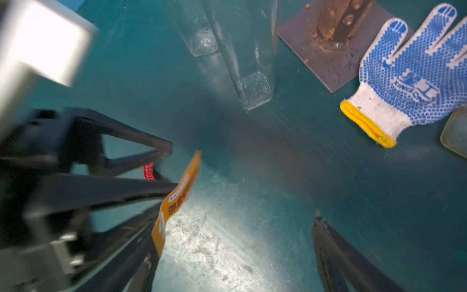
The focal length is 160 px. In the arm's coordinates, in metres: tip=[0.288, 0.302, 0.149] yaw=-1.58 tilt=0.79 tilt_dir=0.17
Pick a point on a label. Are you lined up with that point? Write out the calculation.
Label: at (171, 205)
Where the gripper would land, going straight down: (253, 208)
Error right in the image ~ -0.045 m
Error up in the image ~ 0.011 m
Image right, in the arm's axes = (cos(yaw), sin(yaw)) = (cos(-1.58), sin(-1.58)) = (-0.009, -1.000)
Image up, in the arm's axes = (-sin(yaw), cos(yaw)) = (1.000, -0.009)
Move = error right * image right + error up * image up = -0.045 * (-0.009, -1.000) + 0.011 * (1.000, -0.009) = (0.011, 0.045) m
Goal = tip + move = (0.288, 0.302) + (0.011, 0.045) = (0.299, 0.347) m
Length of the move = sqrt(0.011**2 + 0.045**2) = 0.046 m
Lined up (within 0.02 m)? 0.046 >= 0.02, so no
